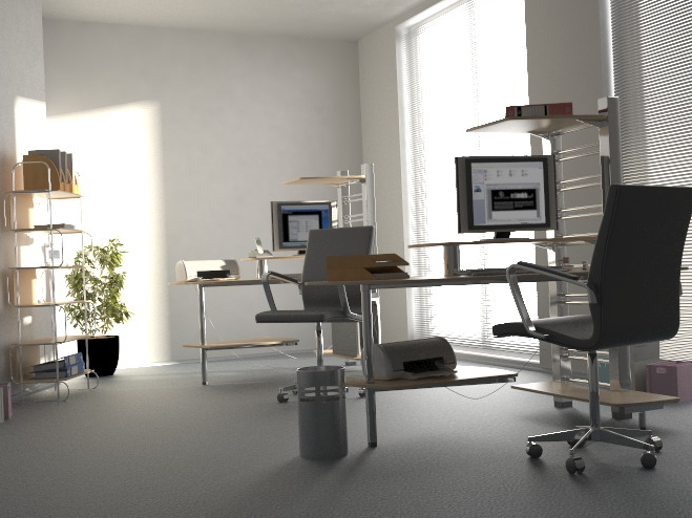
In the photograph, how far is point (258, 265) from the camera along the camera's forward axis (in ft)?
22.6

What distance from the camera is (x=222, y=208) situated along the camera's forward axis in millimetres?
8500

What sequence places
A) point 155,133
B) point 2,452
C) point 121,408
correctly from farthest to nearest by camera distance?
1. point 155,133
2. point 121,408
3. point 2,452

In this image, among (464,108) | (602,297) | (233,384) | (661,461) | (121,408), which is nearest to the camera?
(602,297)

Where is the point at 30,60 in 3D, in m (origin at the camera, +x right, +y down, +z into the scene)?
(-2.30, -1.45, 6.90)

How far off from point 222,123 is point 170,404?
351cm

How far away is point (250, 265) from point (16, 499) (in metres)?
5.24

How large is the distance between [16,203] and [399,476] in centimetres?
393

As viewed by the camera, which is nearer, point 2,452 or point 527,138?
point 2,452

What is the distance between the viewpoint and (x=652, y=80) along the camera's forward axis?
5471 millimetres

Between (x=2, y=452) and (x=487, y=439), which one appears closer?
(x=487, y=439)

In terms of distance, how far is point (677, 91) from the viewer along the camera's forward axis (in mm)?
5281

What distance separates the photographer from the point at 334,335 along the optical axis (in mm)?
7066

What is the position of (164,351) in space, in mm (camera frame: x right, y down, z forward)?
(-1598, 819, 8260)

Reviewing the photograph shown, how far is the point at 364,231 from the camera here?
5.85 metres

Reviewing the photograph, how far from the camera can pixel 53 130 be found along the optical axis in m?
7.93

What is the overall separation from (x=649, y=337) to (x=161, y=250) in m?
5.54

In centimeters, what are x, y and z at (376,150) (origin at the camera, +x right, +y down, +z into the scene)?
(29, -103, 879)

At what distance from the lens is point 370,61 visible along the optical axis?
8.85 m

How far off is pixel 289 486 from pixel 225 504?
31 cm

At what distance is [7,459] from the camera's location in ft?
13.8

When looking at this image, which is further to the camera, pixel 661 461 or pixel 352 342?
pixel 352 342

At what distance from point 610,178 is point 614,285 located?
1.26 meters
